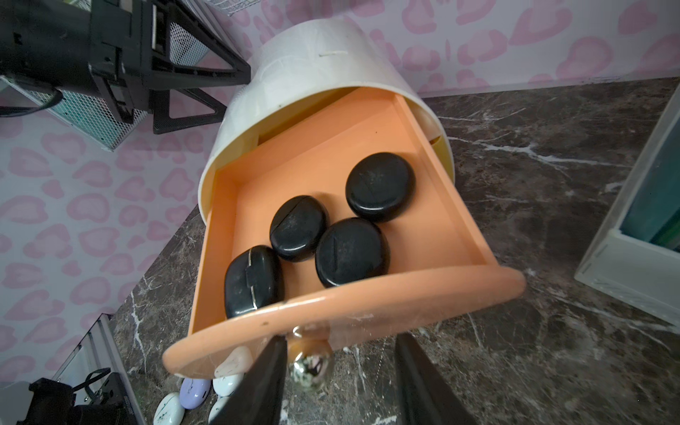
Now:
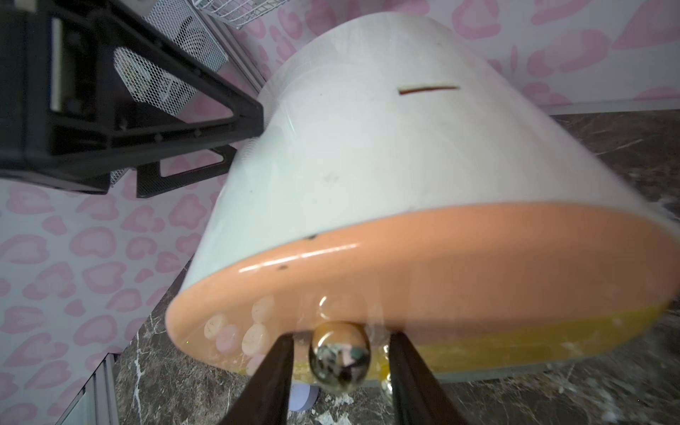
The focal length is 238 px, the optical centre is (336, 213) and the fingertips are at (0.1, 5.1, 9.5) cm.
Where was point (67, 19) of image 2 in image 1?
[158, 5]
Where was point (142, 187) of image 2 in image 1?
[157, 123]
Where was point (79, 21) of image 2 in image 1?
[162, 7]
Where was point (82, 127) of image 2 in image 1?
[163, 59]
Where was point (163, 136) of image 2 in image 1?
[198, 72]
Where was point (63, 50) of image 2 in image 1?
[156, 20]
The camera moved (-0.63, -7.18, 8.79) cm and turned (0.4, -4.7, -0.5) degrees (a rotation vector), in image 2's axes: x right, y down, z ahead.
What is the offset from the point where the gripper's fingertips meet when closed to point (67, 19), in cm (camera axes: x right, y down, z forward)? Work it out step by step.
Same point in image 1: (158, 5)
Lens distortion: small
Without the rotation = (158, 5) rotated by (-0.4, 4.7, 0.5) degrees = (189, 18)
Disparity in x = 189 - 67 = 122 px
Pixels from centre = 189 - 336 = -147 px
Depth = (focal length * move right - pixels from centre * move ahead) / disparity = (238 * (-0.63) - (-147) * 8.79) / 122 = (-149.94 - (-1292.13)) / 122 = 1142.19 / 122 = 9.4 cm
Right of the camera ≈ -10.7 cm
Down from the camera ≈ -7.1 cm
From the fingertips = (right, down, depth) - fingertips = (-10.7, -7.1, 9.4) - (0.1, 5.1, 9.5) = (-10.8, -12.2, -0.1) cm
Between the fingers? no
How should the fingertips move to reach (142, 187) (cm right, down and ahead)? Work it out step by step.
Same point in image 1: (157, 123)
Lens distortion: small, but non-square pixels can throw off triangulation
Depth ≈ 18.2 cm
Right of the camera ≈ -14.9 cm
Down from the camera ≈ -1.8 cm
From the fingertips = (right, down, depth) - fingertips = (-14.9, -1.8, 18.2) - (0.1, 5.1, 9.5) = (-15.0, -6.9, 8.7) cm
Between the fingers? no
